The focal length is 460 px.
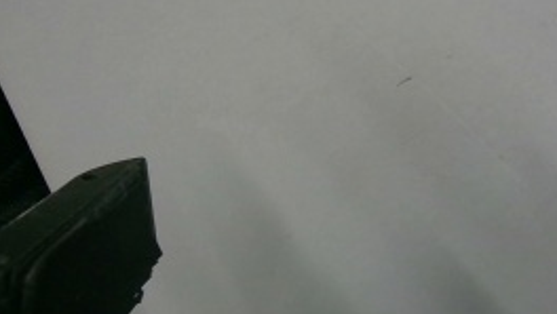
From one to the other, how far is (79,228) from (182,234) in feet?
0.27

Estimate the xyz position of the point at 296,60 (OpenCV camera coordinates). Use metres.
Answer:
(0.007, -0.036, 0.172)

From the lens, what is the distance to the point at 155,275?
0.482ft

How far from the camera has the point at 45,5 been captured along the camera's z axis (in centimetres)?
21.3

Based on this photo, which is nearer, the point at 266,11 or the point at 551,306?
the point at 551,306

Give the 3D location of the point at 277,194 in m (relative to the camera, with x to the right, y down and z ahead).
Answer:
(0.000, 0.012, 0.150)

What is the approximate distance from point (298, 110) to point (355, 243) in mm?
52

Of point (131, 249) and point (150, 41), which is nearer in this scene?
point (131, 249)

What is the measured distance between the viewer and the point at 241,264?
14.3 cm

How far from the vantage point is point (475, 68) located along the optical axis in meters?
0.15

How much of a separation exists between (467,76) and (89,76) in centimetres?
14.4

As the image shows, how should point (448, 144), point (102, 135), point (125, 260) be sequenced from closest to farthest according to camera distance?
point (125, 260), point (448, 144), point (102, 135)

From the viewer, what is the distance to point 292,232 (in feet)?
0.47

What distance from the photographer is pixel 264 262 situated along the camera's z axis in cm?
14.1

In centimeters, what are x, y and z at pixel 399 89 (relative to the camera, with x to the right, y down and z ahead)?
(4.3, -2.4, 15.8)

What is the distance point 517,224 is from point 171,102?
126mm

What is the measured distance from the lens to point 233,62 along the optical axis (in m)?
0.18

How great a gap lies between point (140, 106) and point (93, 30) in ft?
0.16

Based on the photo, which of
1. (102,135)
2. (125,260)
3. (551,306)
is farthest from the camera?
(102,135)

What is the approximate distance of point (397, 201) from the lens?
14.0 centimetres

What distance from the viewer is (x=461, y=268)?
5.03 inches

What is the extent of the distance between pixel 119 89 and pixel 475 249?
0.459ft

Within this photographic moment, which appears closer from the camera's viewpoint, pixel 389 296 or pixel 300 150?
pixel 389 296
